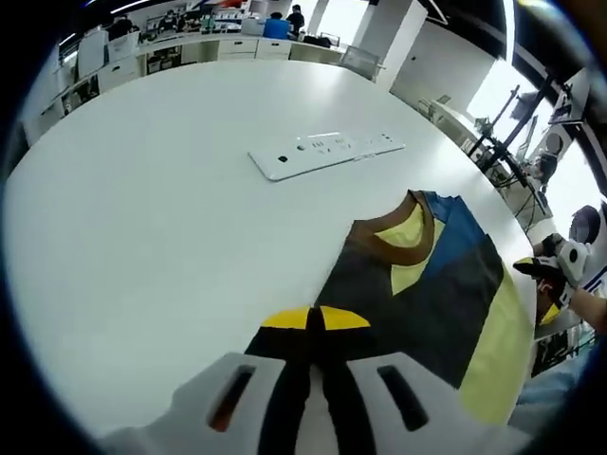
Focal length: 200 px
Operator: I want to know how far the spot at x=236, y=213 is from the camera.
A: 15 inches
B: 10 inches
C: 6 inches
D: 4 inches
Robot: C
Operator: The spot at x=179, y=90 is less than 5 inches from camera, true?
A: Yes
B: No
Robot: B
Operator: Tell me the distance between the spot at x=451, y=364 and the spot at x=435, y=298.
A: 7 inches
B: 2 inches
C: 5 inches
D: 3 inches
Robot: D
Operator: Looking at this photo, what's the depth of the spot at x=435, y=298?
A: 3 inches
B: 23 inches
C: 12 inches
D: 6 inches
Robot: D
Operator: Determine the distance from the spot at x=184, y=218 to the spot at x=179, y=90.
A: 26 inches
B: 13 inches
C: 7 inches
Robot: B
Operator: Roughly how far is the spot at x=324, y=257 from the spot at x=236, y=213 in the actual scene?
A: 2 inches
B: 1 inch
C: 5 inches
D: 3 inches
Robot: D
